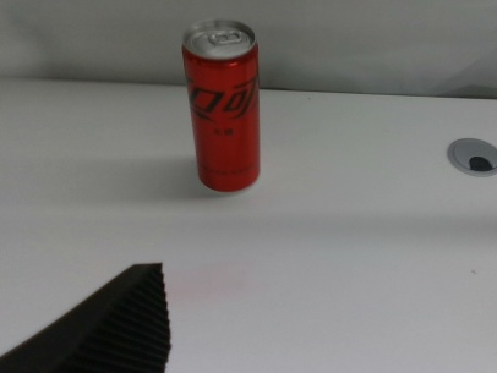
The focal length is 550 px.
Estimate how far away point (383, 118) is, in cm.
60.4
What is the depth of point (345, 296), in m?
0.427
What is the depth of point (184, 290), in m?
0.420
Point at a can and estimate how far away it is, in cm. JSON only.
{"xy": [223, 107], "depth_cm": 42.7}
